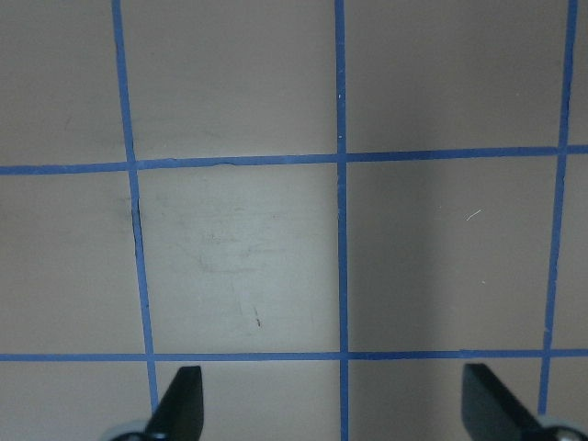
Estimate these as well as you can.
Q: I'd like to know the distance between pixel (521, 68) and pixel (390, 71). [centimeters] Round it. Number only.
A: 14
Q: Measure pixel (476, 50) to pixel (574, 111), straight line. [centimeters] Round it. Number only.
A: 13
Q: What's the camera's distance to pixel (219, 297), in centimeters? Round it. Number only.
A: 51
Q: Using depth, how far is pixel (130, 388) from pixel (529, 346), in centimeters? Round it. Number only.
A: 49
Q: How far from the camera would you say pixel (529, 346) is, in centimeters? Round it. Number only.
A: 50
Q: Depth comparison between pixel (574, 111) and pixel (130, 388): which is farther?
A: pixel (130, 388)
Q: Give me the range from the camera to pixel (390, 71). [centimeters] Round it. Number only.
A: 46
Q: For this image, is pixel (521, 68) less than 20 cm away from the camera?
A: No
